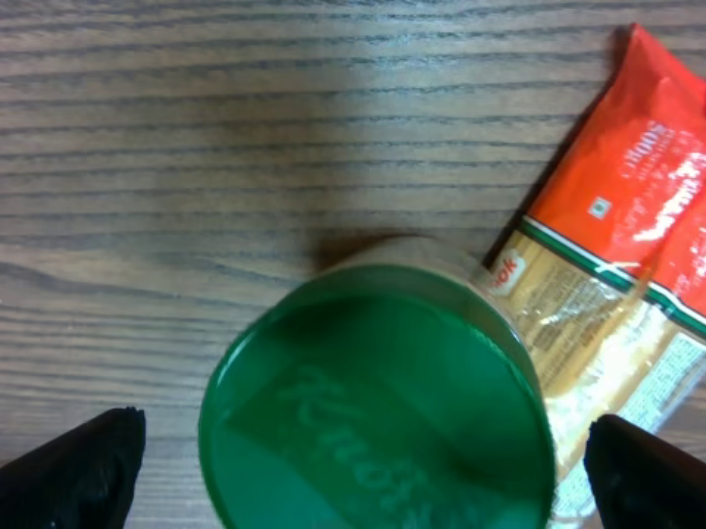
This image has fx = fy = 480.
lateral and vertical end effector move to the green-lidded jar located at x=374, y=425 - right: 0 centimetres / up: 1 centimetre
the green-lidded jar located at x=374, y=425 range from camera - 8 centimetres
